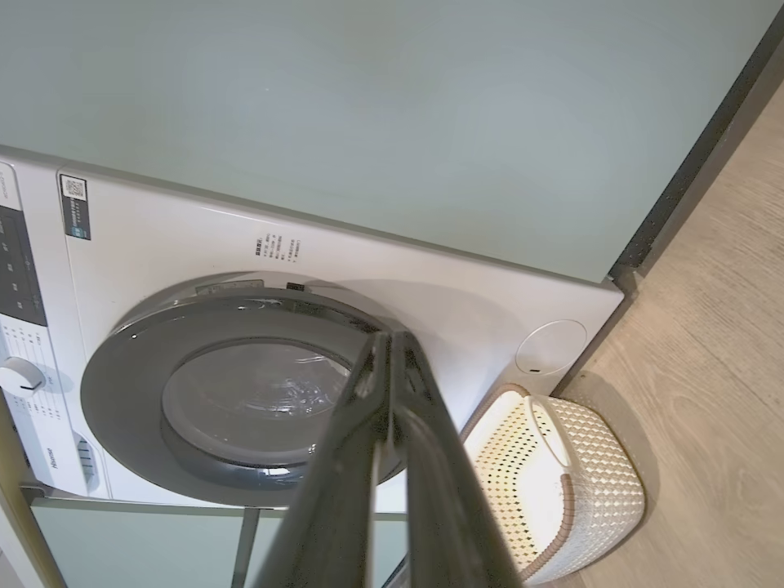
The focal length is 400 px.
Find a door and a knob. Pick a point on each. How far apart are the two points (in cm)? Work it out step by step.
Door: at (118, 391), depth ≈ 51.3 cm
Knob: at (19, 378), depth ≈ 48.5 cm
Gap in the image plane ≈ 11.2 cm
Depth gap = 51.3 − 48.5 = 2.8 cm
Total distance = √(gap in the image plane² + depth gap²) = √(11.2² + 2.8²) = 11.5 cm
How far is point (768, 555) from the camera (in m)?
0.365
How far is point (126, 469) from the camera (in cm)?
62.7
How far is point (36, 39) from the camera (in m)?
0.311
